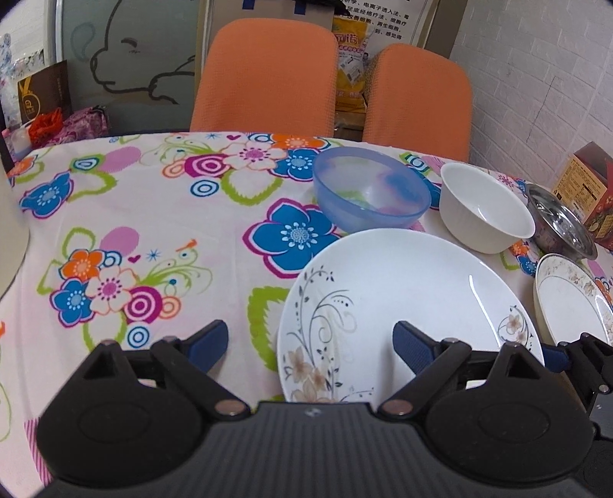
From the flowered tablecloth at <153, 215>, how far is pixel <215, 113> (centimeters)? Around 55.2 centimeters.
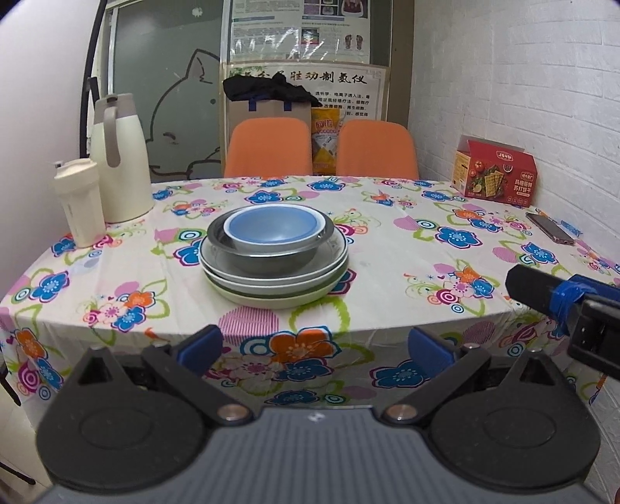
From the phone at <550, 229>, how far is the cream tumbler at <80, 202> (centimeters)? Around 94.1 centimeters.
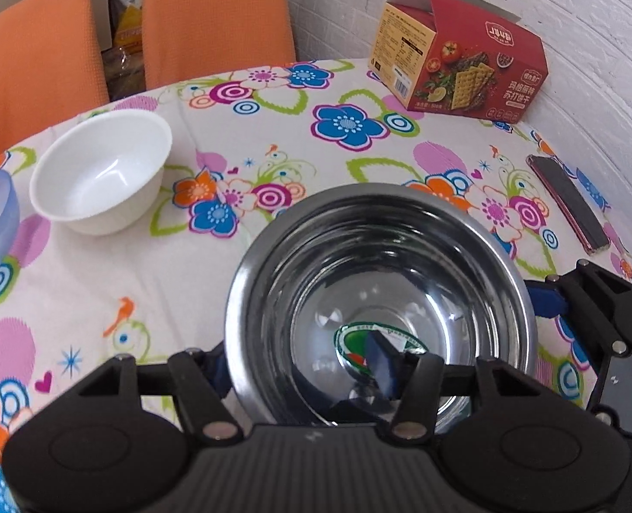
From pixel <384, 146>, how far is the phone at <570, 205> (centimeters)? Around 25.5 centimeters.
